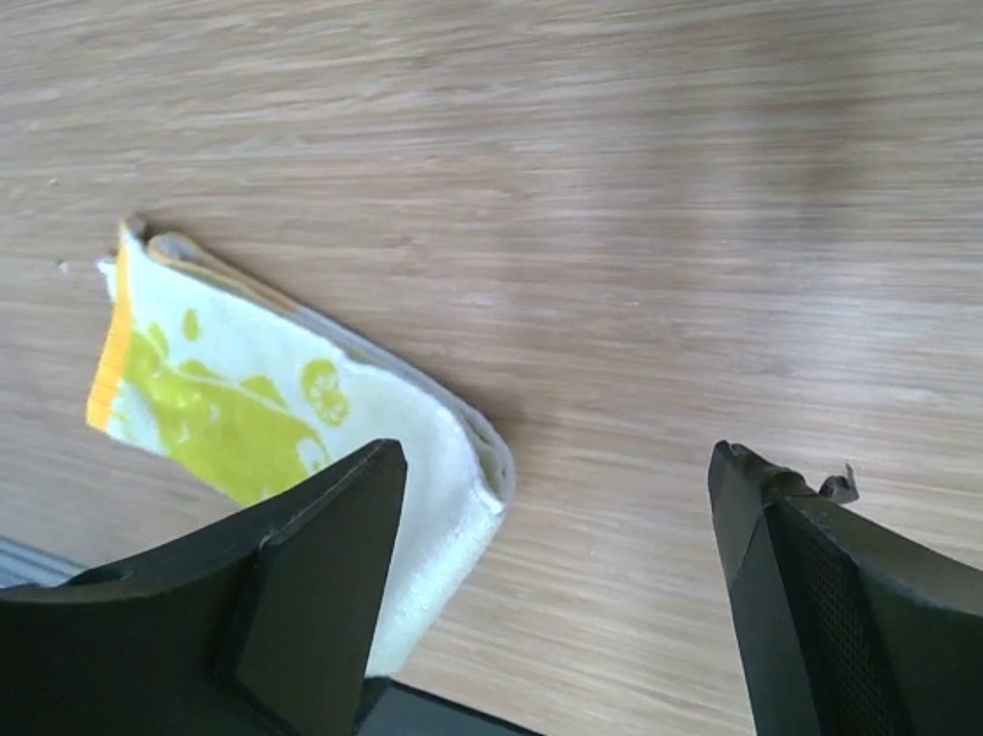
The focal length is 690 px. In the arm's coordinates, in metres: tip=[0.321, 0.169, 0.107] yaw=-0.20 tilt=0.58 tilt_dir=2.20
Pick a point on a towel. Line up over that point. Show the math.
Towel: at (224, 379)
Where the gripper would land: (684, 302)
Gap right in the picture ≈ -0.216 m
Gap up in the picture ≈ -0.073 m
Picture right, in the arm's axes = (cos(yaw), sin(yaw)) = (cos(-0.20), sin(-0.20)) = (0.980, -0.199)
Picture up, in the arm's axes = (-sin(yaw), cos(yaw)) = (0.199, 0.980)
Move = gap right * picture right + gap up * picture up = -0.216 * (0.980, -0.199) + (-0.073) * (0.199, 0.980) = (-0.226, -0.029) m
New position = tip + move = (0.321, 0.169) + (-0.226, -0.029) = (0.095, 0.140) m
Length of the move = sqrt((-0.226)^2 + (-0.029)^2) = 0.228 m
Lined up before moving (within 0.02 m)? 0.228 >= 0.02, so no
